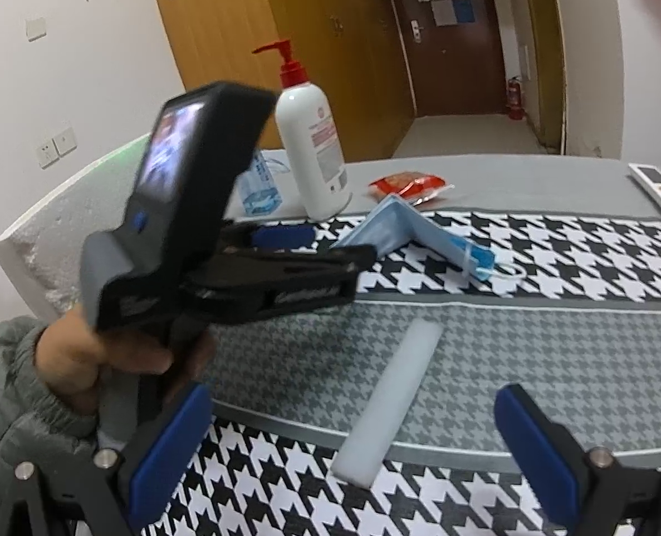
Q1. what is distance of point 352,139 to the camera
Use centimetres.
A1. 187.0

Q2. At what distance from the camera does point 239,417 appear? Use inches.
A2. 7.7

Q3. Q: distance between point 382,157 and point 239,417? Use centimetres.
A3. 240.6

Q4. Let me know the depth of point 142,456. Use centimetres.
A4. 6.7

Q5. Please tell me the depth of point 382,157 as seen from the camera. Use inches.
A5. 93.8

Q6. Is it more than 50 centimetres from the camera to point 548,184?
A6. No

